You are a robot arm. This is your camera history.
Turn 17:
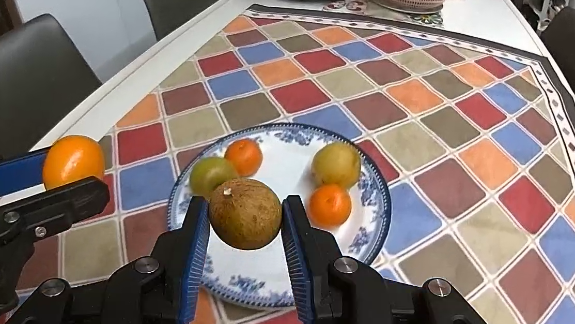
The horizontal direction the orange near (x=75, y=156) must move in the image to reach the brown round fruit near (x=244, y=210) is right.
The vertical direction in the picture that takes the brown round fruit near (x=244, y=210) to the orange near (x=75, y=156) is up.
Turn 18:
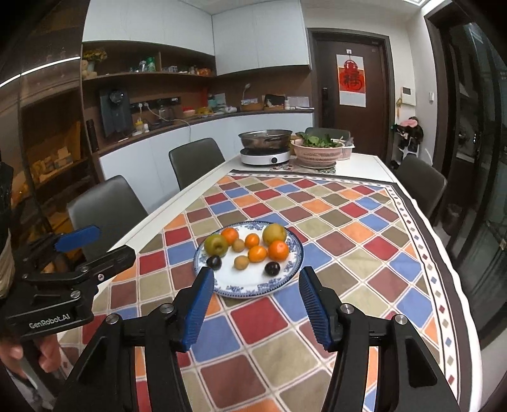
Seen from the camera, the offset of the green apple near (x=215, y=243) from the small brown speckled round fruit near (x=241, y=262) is 5 cm to the left, 3 cm up and 2 cm forward.
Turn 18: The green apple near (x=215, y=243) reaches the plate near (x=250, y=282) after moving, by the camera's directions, 7 cm to the right, 6 cm down and 4 cm back.
